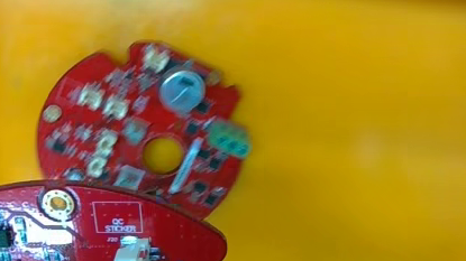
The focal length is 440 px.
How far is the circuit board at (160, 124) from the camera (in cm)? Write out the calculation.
Actual size ≈ 8.7 cm
Edge pixels: (49, 95), (249, 148)
Apparent size = √((249 - 49)² + (148 - 95)²) = 207 px
Distance from the camera = focal length · actual size / apparent size = 440 · 8.7 / 207 = 18.5 cm
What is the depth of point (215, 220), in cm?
22.2
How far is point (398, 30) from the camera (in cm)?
19.5
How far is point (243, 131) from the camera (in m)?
0.20
